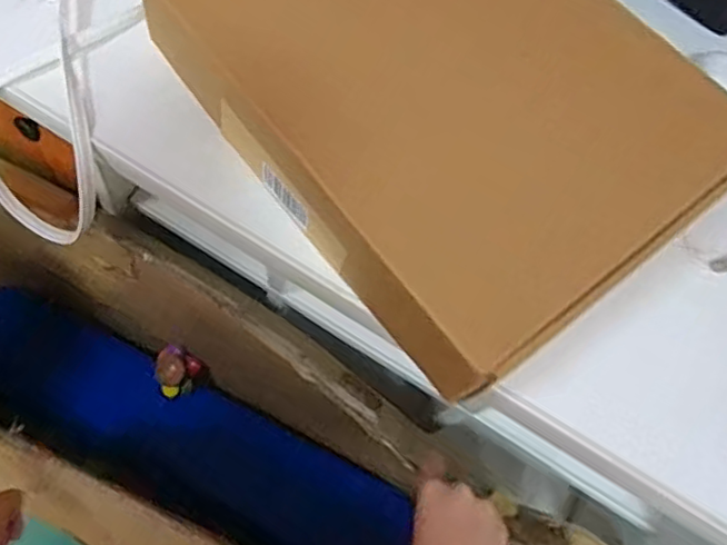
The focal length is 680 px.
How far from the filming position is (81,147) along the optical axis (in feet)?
1.586

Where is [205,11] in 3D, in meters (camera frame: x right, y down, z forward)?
(-0.123, -0.201, 0.490)

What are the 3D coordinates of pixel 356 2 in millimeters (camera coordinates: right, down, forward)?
(-8, -219, 532)

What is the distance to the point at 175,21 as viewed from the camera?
1.579 ft

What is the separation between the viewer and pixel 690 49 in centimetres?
59.1

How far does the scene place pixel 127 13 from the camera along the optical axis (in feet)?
1.741

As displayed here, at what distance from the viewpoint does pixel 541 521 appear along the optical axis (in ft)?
2.226

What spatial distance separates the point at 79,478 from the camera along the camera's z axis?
2.022 feet

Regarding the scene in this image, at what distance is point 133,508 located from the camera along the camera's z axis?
629 mm

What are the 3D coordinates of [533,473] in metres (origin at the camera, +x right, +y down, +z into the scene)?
(0.201, 0.244, 0.954)

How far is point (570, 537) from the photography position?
2.208ft

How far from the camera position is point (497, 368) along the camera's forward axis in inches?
15.01
